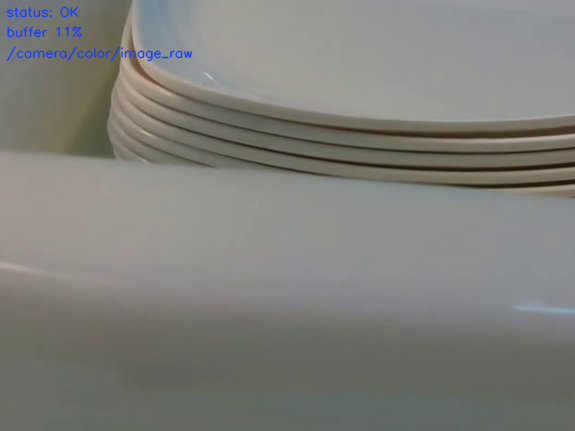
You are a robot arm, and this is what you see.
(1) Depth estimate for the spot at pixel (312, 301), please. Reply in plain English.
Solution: The spot at pixel (312, 301) is at a depth of 10.3cm.
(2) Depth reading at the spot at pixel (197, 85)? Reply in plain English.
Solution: Relative to the camera, the spot at pixel (197, 85) sits at a depth of 28.4cm.
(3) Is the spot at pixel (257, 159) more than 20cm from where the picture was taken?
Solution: Yes
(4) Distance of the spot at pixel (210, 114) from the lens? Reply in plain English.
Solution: Along the camera's viewing axis, the spot at pixel (210, 114) is 29.1cm out.
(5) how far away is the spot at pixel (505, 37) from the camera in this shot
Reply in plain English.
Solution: Relative to the camera, the spot at pixel (505, 37) sits at a depth of 35.9cm.
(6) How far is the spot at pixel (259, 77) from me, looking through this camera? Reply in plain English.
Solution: The estimated depth of the spot at pixel (259, 77) from the camera is 31.7cm.
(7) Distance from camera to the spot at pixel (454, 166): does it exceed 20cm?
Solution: Yes
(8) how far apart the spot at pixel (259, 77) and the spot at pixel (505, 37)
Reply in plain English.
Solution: The spot at pixel (505, 37) lies at a distance from the spot at pixel (259, 77) of about 11.6cm.
